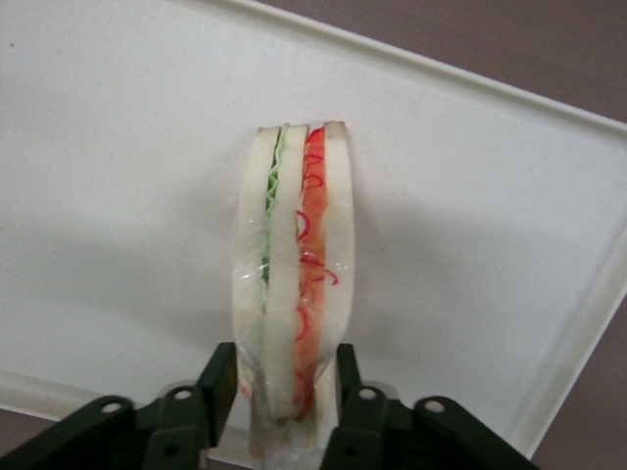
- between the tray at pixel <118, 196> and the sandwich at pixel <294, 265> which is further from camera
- the tray
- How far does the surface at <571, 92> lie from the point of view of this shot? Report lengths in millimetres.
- 195 millimeters
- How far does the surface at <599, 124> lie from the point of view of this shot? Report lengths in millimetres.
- 198 millimeters
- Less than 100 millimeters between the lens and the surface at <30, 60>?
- nope
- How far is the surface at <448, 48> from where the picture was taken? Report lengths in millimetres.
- 190 millimeters
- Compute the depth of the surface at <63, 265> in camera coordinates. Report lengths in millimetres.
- 224 millimeters
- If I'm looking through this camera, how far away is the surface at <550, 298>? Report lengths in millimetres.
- 226 millimeters
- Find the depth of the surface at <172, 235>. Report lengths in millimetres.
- 218 millimeters
